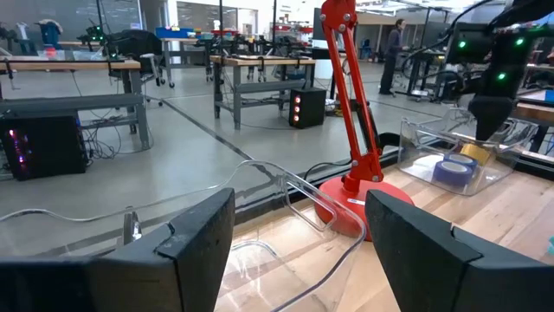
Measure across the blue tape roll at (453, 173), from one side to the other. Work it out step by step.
Physical span ~ 4.5 cm
Edges: (448, 185), (456, 163)
Apparent span = sqrt((456 - 448)**2 + (185 - 163)**2) = 23 px
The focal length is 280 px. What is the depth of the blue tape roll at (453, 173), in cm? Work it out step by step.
Depth = focal length * physical span / apparent span = 280 * 4.5 / 23 = 54.8 cm
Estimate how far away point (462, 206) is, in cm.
45.4
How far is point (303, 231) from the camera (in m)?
0.382
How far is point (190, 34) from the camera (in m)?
3.608
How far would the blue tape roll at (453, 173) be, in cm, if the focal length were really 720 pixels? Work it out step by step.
Depth = focal length * physical span / apparent span = 720 * 4.5 / 23 = 140.9 cm
